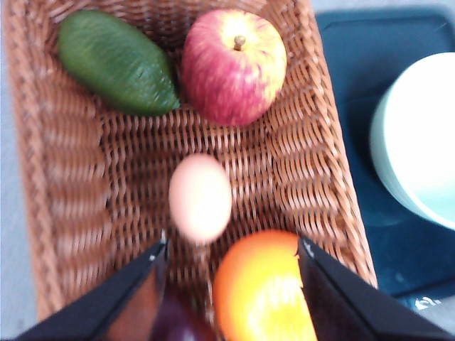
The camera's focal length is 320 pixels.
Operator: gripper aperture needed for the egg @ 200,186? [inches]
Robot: 1.7 in.
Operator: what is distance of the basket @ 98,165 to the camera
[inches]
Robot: 9.1 in.
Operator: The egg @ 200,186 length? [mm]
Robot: 61 mm.
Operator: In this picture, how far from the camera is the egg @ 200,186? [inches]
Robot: 8.4 in.
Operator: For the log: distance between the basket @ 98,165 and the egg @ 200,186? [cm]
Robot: 7.8 cm.
